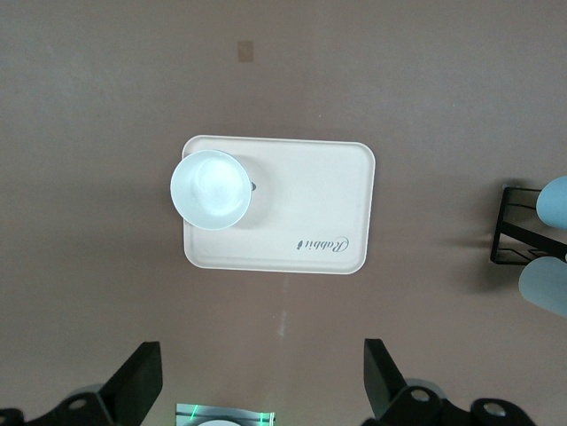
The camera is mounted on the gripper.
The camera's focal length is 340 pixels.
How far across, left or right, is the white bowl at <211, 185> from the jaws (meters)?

I'd say 0.109 m left.

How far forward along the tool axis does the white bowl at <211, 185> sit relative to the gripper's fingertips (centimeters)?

38.9 cm from the fingertips.

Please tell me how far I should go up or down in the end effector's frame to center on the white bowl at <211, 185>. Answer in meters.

Move the gripper 0.077 m up.

